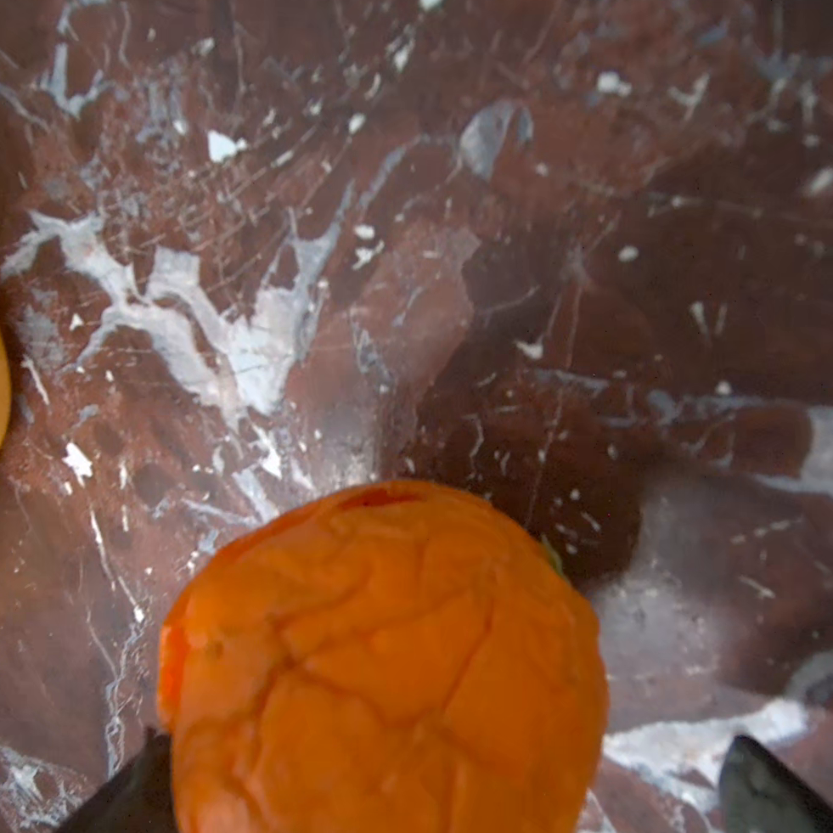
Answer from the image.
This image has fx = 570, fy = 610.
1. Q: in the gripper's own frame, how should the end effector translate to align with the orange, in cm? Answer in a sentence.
The offset is 0.9 centimetres to the left and 2.7 centimetres up.
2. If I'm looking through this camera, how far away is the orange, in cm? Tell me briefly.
Close to 7.4 centimetres.
